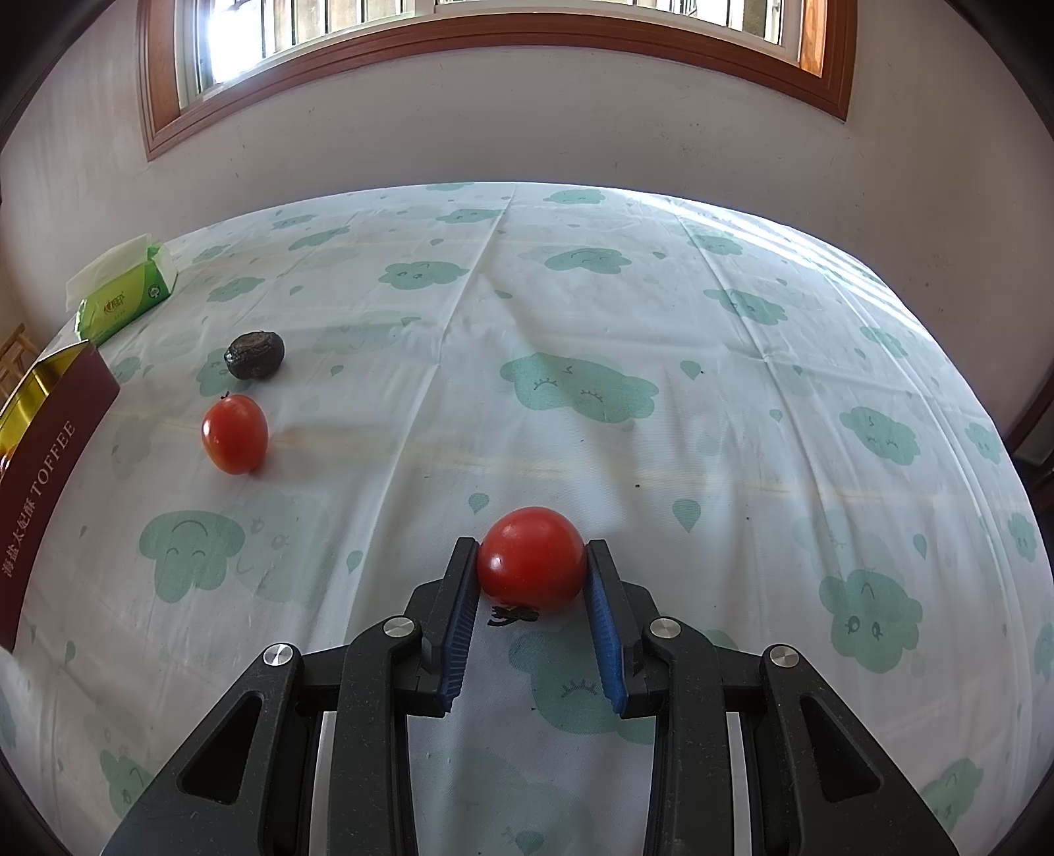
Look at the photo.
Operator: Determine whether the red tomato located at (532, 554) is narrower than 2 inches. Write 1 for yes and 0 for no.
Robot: 1
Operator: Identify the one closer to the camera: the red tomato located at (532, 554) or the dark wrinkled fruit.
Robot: the red tomato
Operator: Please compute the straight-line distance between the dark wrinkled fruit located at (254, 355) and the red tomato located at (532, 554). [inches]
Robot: 7.1 inches
